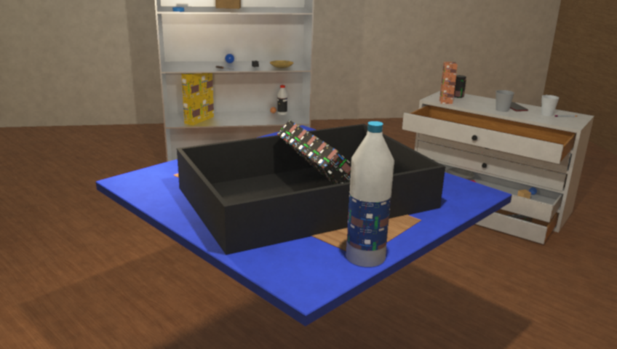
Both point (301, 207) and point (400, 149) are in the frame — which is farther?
point (400, 149)

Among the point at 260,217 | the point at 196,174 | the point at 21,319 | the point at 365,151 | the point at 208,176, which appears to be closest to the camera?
the point at 365,151

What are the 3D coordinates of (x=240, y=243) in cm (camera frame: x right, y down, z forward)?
(-15.2, 15.4, 126.9)

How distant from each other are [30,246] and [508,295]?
211.2cm

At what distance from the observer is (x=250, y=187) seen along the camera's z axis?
1.60 m

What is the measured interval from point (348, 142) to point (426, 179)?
0.39 m

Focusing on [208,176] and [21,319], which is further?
[21,319]

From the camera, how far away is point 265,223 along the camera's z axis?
4.201 ft

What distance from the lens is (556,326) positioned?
214.3cm

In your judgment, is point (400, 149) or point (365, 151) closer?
point (365, 151)

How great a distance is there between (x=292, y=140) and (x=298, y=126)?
0.05 m

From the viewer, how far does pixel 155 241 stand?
8.730ft

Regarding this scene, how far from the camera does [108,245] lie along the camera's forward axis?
2.62m

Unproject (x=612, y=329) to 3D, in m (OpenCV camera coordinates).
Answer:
(1.149, 0.583, 2.140)

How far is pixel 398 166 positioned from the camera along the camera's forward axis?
5.400ft

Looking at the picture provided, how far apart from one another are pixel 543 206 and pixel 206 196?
190.5cm

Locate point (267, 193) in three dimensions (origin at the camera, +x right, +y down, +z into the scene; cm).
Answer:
(-11.4, 5.3, 156.7)

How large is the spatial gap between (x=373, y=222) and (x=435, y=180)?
0.35m

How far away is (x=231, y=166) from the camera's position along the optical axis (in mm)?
1630

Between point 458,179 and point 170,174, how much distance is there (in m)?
0.86

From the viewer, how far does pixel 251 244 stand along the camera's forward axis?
4.212ft

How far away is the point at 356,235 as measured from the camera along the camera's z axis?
1.21 meters

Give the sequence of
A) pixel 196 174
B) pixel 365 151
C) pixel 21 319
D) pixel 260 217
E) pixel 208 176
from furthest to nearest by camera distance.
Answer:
pixel 21 319 → pixel 208 176 → pixel 196 174 → pixel 260 217 → pixel 365 151
